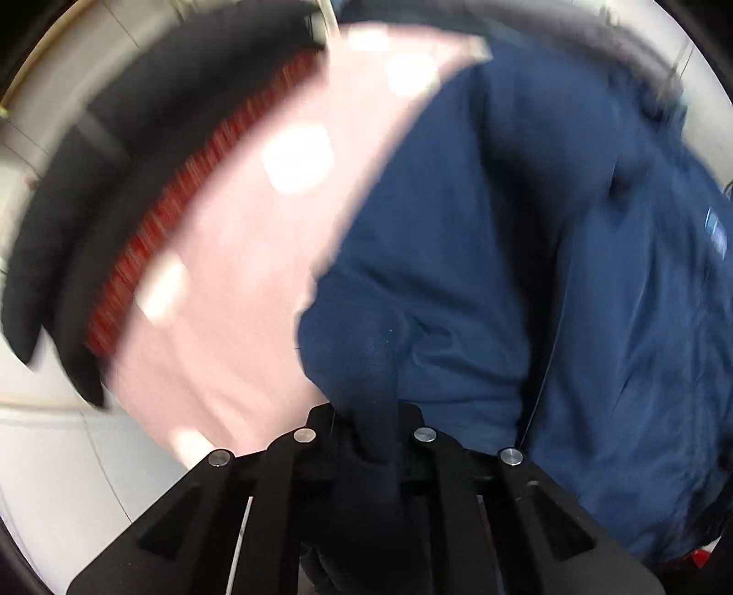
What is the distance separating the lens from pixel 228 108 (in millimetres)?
202

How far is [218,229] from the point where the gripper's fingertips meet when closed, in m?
0.220

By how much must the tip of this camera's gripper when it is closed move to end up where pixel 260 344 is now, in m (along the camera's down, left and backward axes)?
(-0.006, 0.085, -0.082)

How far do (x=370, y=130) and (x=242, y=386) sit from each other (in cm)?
26.7

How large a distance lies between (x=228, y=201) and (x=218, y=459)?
0.864 ft

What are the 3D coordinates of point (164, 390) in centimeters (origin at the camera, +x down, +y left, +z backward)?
(8.4, 20.7, -22.2)

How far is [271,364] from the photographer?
20.8 cm

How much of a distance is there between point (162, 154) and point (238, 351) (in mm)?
199

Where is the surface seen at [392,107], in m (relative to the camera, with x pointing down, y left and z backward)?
(-0.217, -0.027, -0.246)

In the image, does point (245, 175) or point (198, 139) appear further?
point (245, 175)

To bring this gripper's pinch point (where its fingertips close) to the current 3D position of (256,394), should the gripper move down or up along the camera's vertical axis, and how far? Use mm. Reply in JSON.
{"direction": "down", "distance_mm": 35}

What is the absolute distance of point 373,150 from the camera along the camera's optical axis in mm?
235

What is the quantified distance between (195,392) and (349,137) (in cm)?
28.5

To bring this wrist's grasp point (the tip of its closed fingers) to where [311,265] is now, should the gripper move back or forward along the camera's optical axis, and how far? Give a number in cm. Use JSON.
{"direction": "forward", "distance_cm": 8.7}

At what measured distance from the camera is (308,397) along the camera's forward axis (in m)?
0.198

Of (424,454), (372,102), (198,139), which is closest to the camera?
(424,454)

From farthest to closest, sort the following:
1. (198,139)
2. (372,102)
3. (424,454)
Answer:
1. (372,102)
2. (198,139)
3. (424,454)

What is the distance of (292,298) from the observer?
21.6 cm

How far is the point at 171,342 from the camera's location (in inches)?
9.06

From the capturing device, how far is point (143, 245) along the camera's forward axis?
21.2 centimetres

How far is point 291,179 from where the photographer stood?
241mm

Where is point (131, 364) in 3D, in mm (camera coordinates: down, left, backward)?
(66, 279, -238)

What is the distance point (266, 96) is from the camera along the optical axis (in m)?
0.228

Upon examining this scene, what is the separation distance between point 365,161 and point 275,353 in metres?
0.186

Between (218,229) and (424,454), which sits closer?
(424,454)

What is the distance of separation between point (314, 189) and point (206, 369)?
0.618 ft
